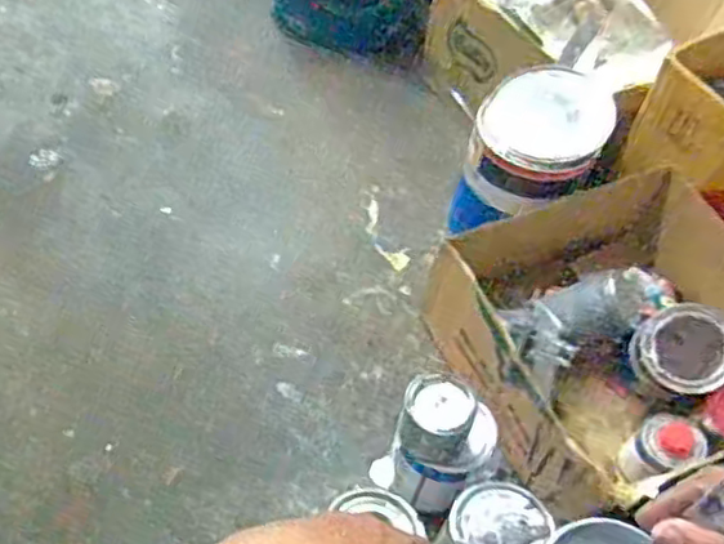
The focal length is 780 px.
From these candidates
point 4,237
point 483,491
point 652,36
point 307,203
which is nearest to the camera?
point 483,491

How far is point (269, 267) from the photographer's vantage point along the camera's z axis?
1151 millimetres

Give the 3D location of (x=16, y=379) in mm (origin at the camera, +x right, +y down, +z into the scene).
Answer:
(-464, 144, 982)

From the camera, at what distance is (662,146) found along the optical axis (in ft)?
3.666

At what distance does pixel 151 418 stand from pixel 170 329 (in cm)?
14.5

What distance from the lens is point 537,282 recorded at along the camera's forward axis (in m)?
1.149

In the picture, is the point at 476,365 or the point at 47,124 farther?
the point at 47,124

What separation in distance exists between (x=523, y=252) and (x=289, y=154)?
1.398 ft

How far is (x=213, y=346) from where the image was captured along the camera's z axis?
105.5 centimetres

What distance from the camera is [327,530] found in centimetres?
44.0

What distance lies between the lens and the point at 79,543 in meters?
0.856

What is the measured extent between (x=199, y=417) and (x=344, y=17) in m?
0.756

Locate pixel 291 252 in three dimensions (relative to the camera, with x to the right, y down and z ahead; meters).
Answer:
(-0.111, -0.026, 1.175)

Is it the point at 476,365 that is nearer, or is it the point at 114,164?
the point at 476,365

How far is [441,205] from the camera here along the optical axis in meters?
1.250

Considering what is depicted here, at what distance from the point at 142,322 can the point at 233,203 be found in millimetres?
257

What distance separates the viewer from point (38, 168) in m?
1.219

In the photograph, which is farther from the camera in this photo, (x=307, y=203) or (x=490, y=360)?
(x=307, y=203)

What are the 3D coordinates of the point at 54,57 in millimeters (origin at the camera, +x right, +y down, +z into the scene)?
(-567, -390, 1401)

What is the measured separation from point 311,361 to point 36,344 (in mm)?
382

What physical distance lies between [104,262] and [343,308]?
1.184 ft

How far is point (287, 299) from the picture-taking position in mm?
1122

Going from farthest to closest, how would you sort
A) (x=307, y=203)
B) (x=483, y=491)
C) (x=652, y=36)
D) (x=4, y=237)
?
(x=652, y=36)
(x=307, y=203)
(x=4, y=237)
(x=483, y=491)
